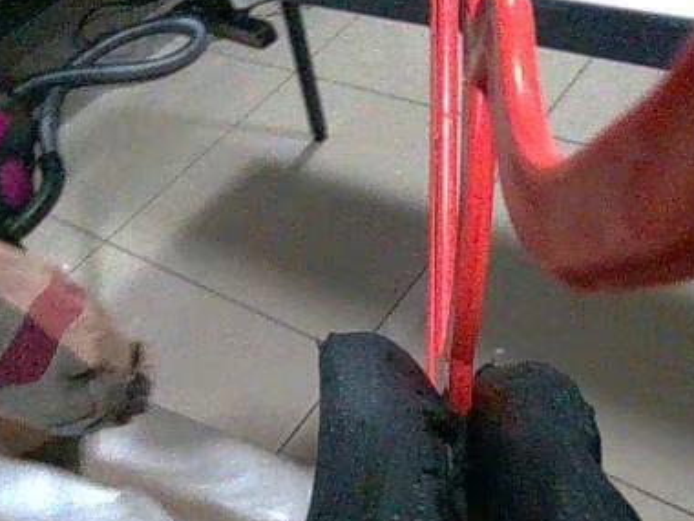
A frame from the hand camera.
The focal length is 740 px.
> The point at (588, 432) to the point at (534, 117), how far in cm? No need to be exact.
3 cm
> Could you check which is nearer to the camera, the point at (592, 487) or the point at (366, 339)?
The point at (592, 487) is closest.
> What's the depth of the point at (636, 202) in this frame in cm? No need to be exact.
Approximately 5 cm.
